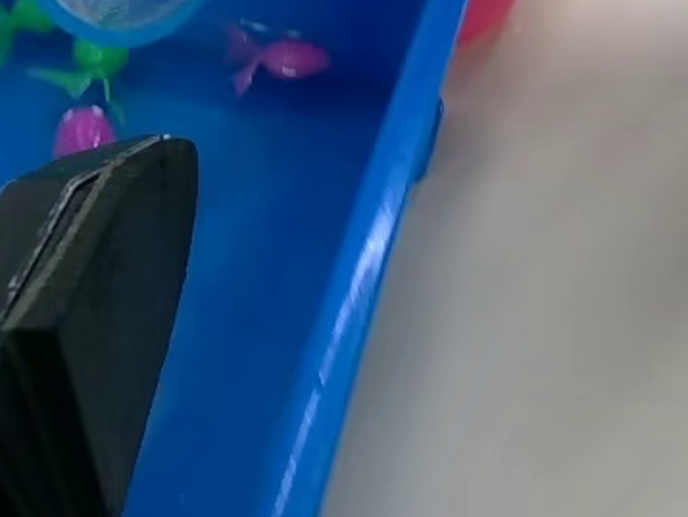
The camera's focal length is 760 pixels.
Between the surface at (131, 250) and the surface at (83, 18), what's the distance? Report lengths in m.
0.135 meters
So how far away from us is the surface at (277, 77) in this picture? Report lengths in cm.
26.3 centimeters
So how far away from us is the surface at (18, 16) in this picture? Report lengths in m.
0.268 meters
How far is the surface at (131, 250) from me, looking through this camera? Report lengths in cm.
7.5 centimeters
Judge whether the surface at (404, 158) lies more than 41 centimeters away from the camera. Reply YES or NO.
NO
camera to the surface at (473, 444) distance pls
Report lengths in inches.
8.3 inches
